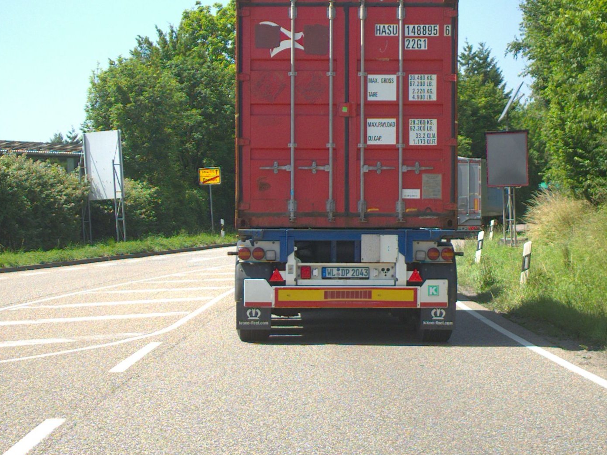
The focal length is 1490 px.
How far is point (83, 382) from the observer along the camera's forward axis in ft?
42.4

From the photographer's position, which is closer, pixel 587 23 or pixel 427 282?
pixel 427 282

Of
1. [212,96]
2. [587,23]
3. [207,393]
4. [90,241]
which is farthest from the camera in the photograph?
[212,96]

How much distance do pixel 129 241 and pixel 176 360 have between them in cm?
4014

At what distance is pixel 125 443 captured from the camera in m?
9.70

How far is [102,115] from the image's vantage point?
63.4 m

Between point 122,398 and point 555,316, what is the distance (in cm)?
974

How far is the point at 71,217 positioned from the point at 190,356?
3228 cm

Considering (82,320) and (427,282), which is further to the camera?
(82,320)

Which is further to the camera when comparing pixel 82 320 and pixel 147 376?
pixel 82 320

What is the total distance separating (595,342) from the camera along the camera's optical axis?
57.4ft

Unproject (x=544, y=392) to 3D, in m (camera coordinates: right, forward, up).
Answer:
(2.03, 12.61, -1.38)

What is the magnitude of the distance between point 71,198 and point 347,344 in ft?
102

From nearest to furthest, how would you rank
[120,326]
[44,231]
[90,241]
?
[120,326] < [44,231] < [90,241]

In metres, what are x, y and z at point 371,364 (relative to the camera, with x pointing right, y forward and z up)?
(0.67, 14.79, -1.35)

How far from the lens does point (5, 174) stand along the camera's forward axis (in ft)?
141

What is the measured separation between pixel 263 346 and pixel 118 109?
46483 millimetres

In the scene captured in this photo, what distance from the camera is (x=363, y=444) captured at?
969cm

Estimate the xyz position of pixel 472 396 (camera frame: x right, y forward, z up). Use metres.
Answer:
(1.39, 12.28, -1.38)

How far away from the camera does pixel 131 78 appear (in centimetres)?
6236

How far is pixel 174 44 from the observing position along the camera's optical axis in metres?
72.7

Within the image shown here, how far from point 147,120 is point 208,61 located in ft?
37.0

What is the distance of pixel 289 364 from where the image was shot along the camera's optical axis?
1474 cm
